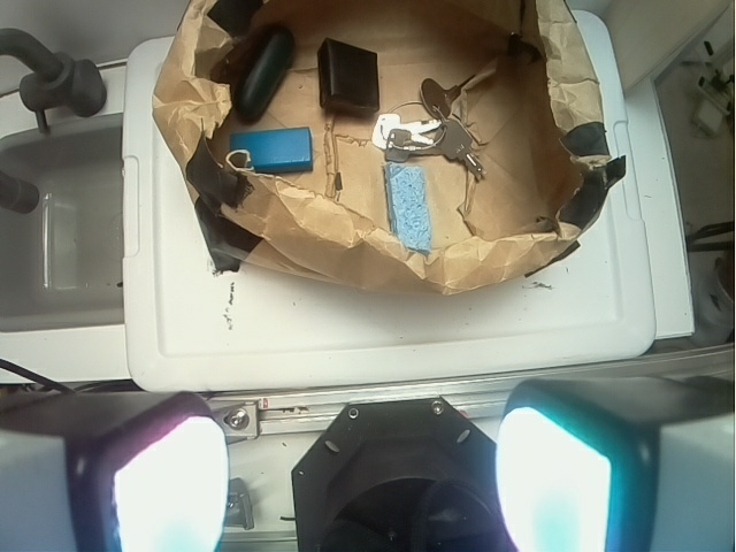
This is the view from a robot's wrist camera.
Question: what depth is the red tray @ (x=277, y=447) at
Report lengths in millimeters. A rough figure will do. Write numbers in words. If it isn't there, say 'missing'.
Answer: missing

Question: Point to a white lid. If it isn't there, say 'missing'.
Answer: (x=380, y=328)

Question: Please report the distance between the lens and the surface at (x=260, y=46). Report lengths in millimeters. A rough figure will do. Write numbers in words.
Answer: two hundred eighty millimetres

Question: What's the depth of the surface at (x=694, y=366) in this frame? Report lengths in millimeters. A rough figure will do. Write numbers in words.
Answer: two hundred seventy-nine millimetres

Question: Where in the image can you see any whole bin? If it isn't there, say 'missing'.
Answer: (x=197, y=104)

